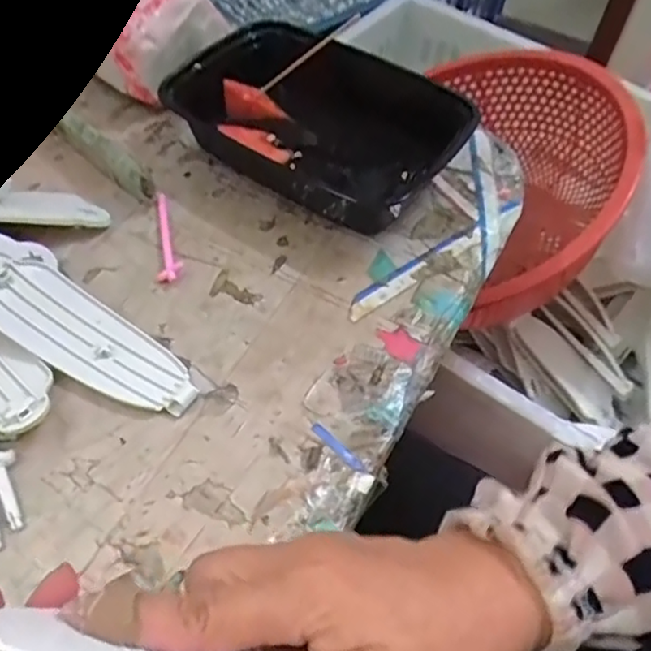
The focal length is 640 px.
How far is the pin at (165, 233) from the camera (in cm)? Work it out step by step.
Endpoints: (162, 193), (161, 283)
Real size ~ 6.3 cm
Apparent size = sqrt((162 - 161)**2 + (283 - 193)**2) = 90 px
Depth = focal length * real size / apparent size = 640 * 6.3 / 90 = 44.8 cm
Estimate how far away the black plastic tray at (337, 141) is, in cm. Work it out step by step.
Endpoints: (189, 60), (431, 178)
Real size ~ 20.7 cm
Apparent size = sqrt((431 - 189)**2 + (178 - 60)**2) = 269 px
Depth = focal length * real size / apparent size = 640 * 20.7 / 269 = 49.2 cm
